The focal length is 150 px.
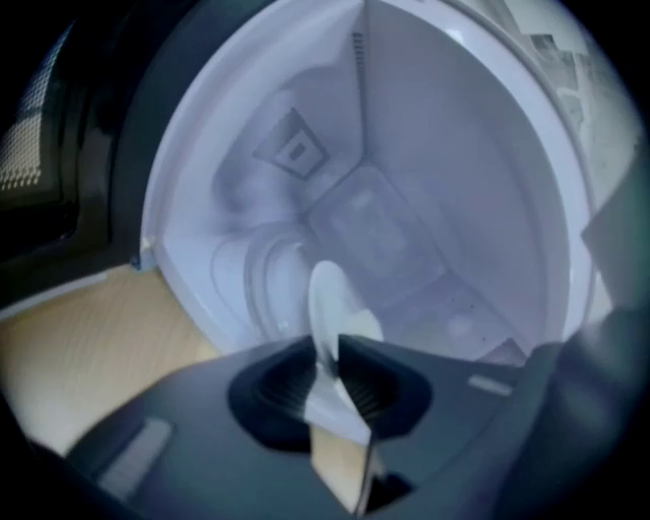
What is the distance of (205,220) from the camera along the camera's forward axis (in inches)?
3.37

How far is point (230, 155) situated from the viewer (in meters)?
0.07

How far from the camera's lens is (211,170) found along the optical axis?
6.3 cm

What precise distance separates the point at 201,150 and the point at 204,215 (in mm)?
44

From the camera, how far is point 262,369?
5.9 centimetres

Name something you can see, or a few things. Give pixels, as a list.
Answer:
- plate [326, 293]

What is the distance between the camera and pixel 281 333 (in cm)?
10.2

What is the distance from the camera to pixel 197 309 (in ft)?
0.27

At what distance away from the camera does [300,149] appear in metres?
0.14

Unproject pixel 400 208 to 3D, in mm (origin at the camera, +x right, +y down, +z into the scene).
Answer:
(138, -96, 263)

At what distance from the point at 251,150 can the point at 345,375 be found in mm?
164

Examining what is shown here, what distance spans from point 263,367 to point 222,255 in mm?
83

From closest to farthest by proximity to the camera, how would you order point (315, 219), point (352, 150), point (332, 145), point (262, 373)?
point (262, 373)
point (332, 145)
point (352, 150)
point (315, 219)

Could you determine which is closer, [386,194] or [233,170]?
[233,170]

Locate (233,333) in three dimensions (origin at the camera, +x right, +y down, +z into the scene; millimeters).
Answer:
(-60, 47, 83)

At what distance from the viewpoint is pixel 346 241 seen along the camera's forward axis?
27.7cm

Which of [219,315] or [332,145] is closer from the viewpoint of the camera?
[219,315]

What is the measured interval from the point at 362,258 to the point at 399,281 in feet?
0.28
